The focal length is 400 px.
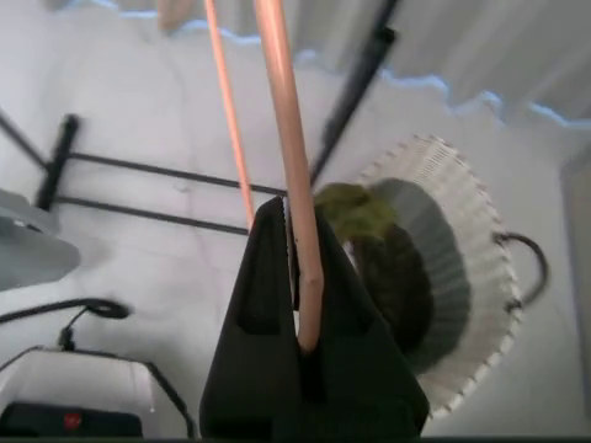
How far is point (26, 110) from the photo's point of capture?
3.817ft

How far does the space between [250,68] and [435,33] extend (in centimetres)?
57.6

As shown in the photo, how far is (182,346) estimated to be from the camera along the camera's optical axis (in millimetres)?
1050

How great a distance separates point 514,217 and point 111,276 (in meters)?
1.252

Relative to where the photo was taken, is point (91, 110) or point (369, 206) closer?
point (369, 206)

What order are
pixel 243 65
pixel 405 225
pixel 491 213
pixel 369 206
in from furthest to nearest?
1. pixel 243 65
2. pixel 405 225
3. pixel 491 213
4. pixel 369 206

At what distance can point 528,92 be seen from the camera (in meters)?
1.324

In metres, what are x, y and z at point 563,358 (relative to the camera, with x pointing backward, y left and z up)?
(-1.224, -0.767, -0.397)

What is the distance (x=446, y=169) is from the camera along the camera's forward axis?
2.893 feet

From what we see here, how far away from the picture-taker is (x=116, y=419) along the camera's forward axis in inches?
29.34

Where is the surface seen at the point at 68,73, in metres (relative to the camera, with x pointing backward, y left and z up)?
(-1.224, 0.744, 0.488)

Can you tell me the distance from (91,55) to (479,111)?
133.5cm

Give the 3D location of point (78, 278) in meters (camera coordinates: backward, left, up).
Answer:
(-1.049, 0.607, -0.160)

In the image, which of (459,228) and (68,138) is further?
(68,138)

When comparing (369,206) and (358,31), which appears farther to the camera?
(358,31)

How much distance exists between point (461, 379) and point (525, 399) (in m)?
0.599

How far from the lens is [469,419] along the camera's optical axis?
113.6 cm

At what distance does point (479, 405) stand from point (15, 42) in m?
1.816

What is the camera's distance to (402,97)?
140.1 cm

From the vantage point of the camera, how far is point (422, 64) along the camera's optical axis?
133.3cm

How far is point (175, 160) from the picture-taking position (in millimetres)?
1200

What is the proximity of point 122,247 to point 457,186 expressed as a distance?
2.878 feet

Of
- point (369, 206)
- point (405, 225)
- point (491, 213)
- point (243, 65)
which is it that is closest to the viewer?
point (369, 206)
